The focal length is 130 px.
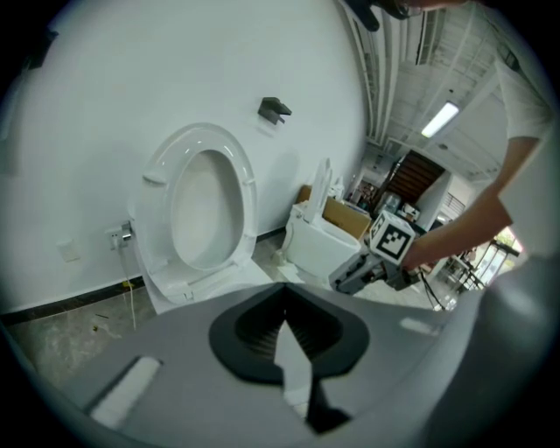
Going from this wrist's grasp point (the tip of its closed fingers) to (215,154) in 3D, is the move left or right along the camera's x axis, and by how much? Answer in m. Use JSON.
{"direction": "left", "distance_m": 0.172}

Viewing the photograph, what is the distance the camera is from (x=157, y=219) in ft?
0.68

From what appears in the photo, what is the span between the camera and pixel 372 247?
211 mm

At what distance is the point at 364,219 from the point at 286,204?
2.693 feet

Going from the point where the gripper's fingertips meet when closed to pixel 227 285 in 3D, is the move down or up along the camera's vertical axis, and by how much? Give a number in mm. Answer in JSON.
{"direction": "down", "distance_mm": 170}

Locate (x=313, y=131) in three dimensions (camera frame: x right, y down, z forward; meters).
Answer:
(0.312, -0.854, 1.107)

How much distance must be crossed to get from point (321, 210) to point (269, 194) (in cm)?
54.4

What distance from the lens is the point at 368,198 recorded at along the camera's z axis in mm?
4816

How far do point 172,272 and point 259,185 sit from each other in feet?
2.59

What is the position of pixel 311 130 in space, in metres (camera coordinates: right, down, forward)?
(0.287, -0.839, 1.075)

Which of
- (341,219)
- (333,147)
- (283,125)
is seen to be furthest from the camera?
(333,147)

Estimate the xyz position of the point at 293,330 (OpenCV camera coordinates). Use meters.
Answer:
(0.010, 0.092, 0.091)

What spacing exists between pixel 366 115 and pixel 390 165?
3100mm

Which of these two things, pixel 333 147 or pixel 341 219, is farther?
pixel 333 147

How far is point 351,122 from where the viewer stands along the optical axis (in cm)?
176.9

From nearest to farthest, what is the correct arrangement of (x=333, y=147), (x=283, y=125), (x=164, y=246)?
1. (x=164, y=246)
2. (x=283, y=125)
3. (x=333, y=147)

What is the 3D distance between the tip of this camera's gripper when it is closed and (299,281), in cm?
105.4

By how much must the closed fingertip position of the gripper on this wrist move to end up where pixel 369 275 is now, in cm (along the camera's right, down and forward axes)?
(17.3, 5.9, 11.9)

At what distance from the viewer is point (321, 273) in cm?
113.5

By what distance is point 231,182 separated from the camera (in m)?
0.36

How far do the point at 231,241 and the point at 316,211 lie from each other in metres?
0.76

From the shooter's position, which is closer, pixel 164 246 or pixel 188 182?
pixel 164 246

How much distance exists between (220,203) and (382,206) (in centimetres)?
525.7

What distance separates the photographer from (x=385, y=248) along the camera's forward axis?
0.20 metres

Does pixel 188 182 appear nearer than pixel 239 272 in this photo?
Yes

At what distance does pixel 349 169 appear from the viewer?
3.24m

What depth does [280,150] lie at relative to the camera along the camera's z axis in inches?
35.98
